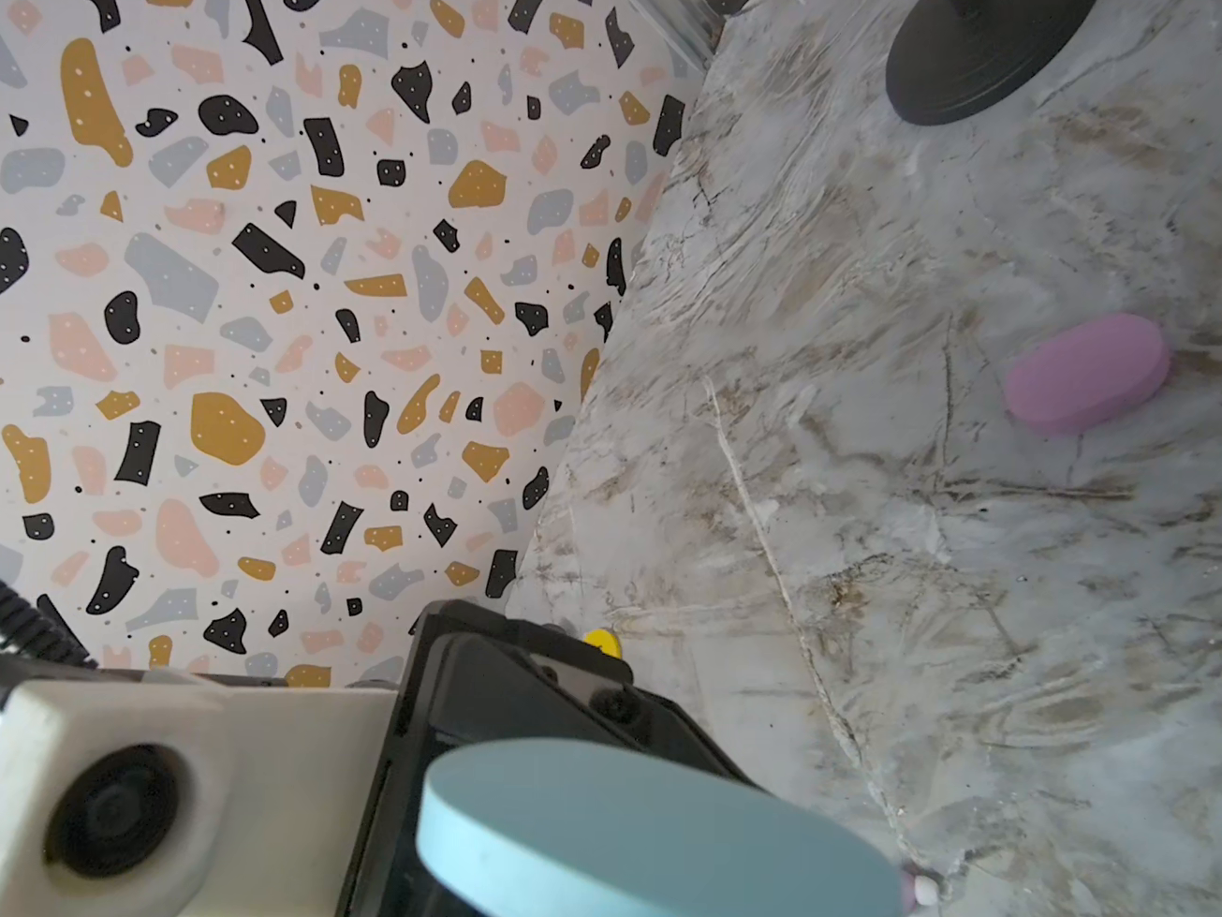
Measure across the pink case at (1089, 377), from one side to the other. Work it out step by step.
Actual size ≈ 4.5 cm
Edges: (1066, 330), (1110, 419)
Size in pixels = √((1110 − 1066)² + (419 − 330)²) = 99 px
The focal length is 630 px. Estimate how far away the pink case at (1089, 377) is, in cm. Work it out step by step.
Distance = focal length × actual size / size in pixels = 630 × 4.5 / 99 = 28.6 cm
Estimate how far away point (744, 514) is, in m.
0.46
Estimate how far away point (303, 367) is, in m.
0.58
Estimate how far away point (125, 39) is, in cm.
46.8
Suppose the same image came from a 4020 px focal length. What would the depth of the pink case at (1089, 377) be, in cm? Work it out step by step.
Distance = focal length × actual size / size in pixels = 4020 × 4.5 / 99 = 182.7 cm
